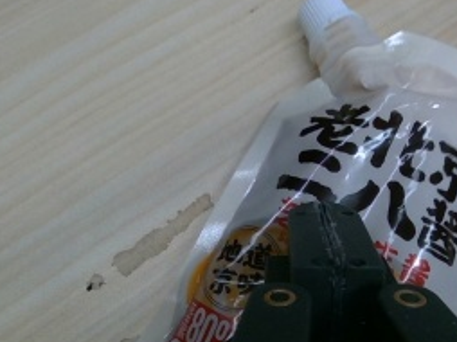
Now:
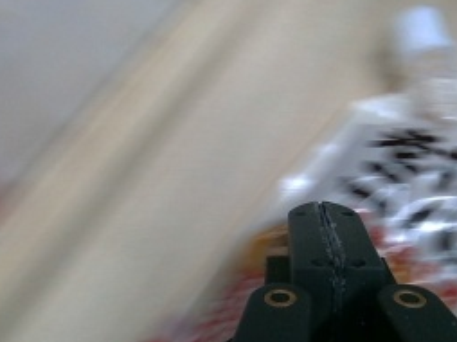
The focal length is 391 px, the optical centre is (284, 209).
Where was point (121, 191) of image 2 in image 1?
out of view
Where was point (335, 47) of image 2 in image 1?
out of view
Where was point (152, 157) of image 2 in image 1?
out of view
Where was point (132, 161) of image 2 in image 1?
out of view
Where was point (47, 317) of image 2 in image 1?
out of view
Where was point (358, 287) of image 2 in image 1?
on the gripper
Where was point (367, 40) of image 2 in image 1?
out of view
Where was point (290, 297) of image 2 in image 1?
on the gripper
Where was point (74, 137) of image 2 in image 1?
out of view
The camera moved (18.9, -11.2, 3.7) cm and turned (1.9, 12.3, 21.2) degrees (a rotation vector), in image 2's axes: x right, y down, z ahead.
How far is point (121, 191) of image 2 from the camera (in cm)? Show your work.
In image 1: out of view, so can't triangulate
Estimated depth ≈ 13.7 cm
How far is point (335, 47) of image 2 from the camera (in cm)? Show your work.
In image 1: out of view, so can't triangulate
Estimated depth ≈ 15.9 cm
